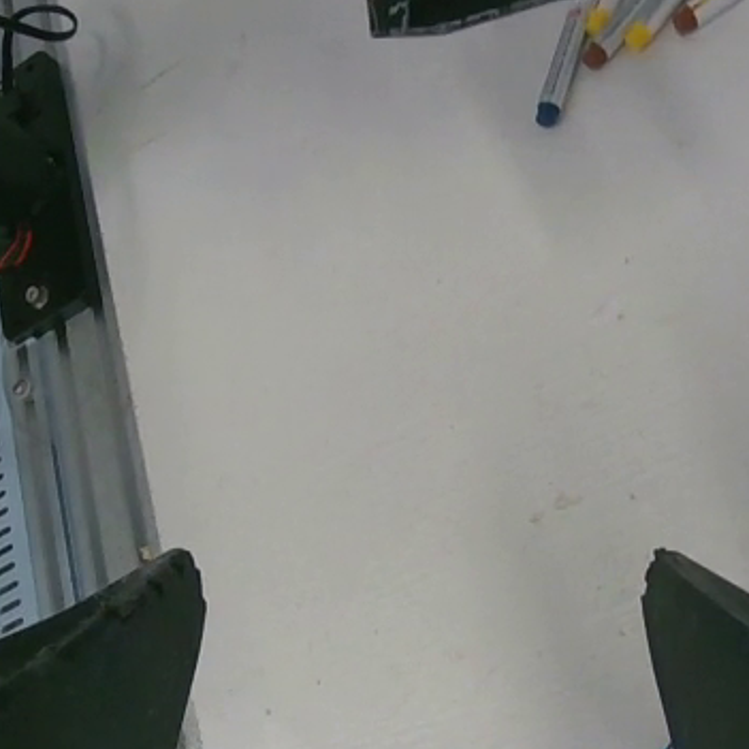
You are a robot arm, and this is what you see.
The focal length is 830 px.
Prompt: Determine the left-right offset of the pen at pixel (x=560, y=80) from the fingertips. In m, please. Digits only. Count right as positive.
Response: +0.06

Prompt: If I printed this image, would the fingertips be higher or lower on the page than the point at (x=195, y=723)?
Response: higher

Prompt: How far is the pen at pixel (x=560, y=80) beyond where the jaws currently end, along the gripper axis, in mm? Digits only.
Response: 294

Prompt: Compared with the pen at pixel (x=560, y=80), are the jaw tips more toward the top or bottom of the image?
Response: bottom

